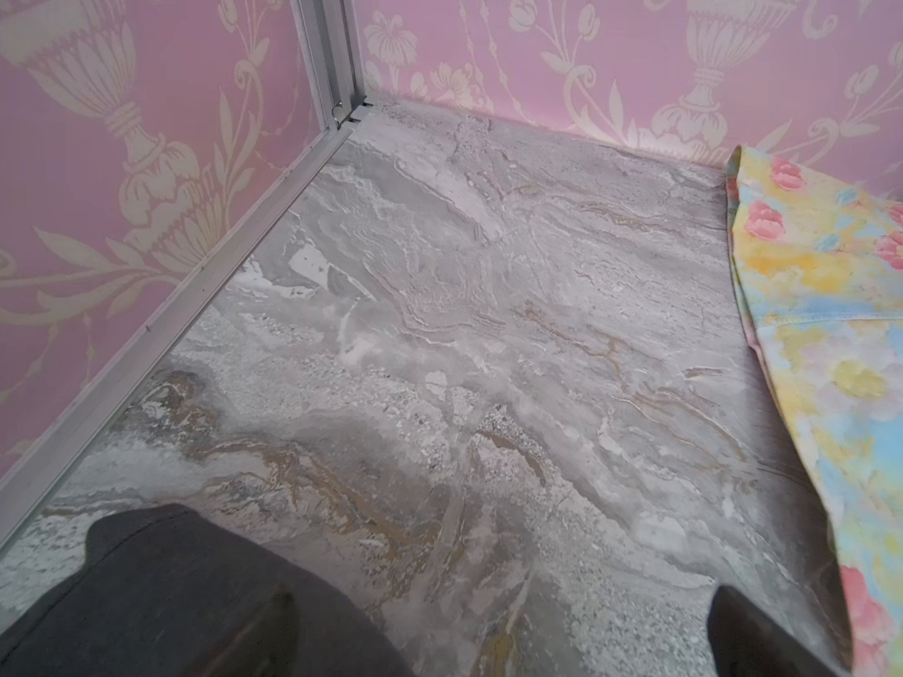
[INFO] EE-frame delta to the black fabric near <116, 630>: Left 11.5 cm, down 3.4 cm and forward 2.0 cm
